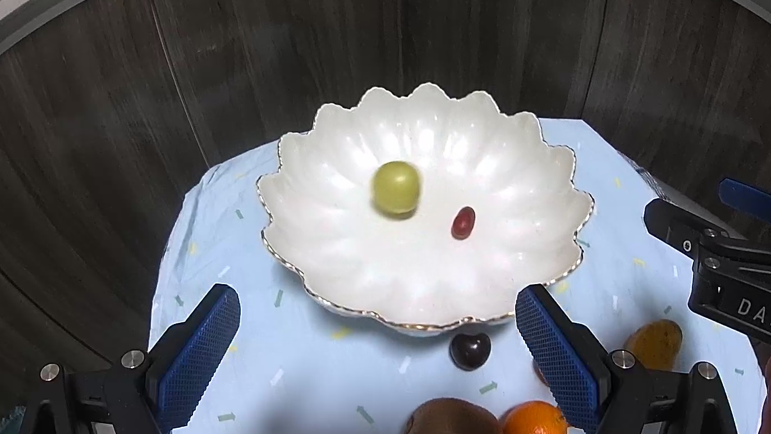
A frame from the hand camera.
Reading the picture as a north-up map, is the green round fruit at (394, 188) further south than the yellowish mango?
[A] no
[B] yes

[A]

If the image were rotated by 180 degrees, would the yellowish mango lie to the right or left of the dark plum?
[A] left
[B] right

[A]

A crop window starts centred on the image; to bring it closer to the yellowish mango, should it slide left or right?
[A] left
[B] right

[B]

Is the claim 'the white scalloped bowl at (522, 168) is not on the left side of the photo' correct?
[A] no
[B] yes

[B]

